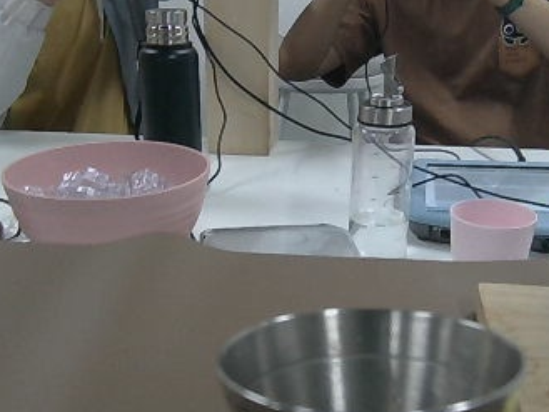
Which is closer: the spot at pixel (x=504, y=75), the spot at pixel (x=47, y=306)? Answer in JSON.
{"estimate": "spot at pixel (x=47, y=306)"}

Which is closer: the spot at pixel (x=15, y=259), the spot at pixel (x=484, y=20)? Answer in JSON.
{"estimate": "spot at pixel (x=15, y=259)"}

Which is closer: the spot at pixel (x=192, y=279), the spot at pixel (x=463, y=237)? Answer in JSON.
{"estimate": "spot at pixel (x=192, y=279)"}

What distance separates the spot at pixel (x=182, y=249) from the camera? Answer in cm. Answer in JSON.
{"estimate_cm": 54.9}

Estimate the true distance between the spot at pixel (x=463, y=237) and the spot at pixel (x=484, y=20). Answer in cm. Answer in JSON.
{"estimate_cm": 81.7}

